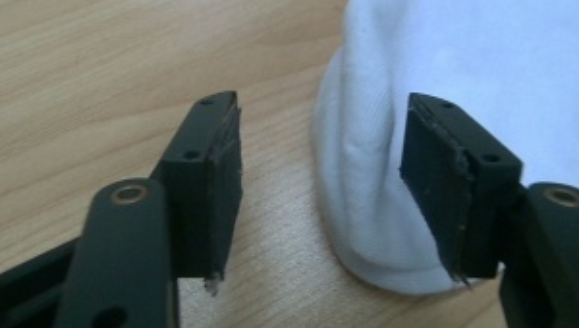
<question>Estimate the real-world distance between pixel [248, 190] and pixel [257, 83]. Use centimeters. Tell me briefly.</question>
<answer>approx 3.7 centimeters</answer>
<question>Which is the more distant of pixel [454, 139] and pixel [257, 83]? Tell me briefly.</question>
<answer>That would be pixel [257, 83].</answer>
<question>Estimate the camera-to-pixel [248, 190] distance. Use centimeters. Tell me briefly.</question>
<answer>Pixel [248, 190] sits about 12.4 centimeters away.</answer>
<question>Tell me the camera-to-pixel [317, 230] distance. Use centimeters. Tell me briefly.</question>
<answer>Approximately 11.9 centimeters.</answer>
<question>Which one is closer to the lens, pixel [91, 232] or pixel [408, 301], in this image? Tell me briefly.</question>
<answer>The nearer one is pixel [91, 232].</answer>
